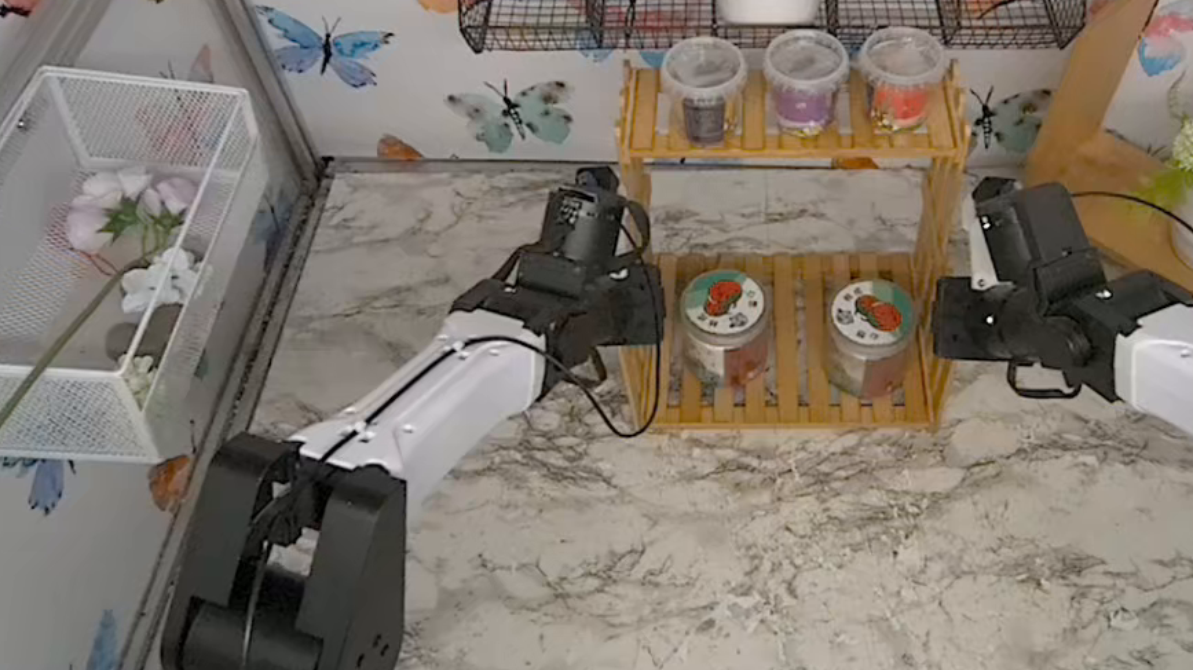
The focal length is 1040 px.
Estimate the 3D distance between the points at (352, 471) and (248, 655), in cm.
9.3
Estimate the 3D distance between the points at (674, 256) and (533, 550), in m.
0.356
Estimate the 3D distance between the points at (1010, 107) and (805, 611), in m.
0.610
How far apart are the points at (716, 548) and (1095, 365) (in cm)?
42.2
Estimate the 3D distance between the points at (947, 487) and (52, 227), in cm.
75.5
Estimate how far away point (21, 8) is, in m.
0.806
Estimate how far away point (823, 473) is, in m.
0.982
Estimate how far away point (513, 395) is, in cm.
63.7
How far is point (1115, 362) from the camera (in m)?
0.640
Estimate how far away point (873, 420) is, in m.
1.002
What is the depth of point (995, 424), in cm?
101.6
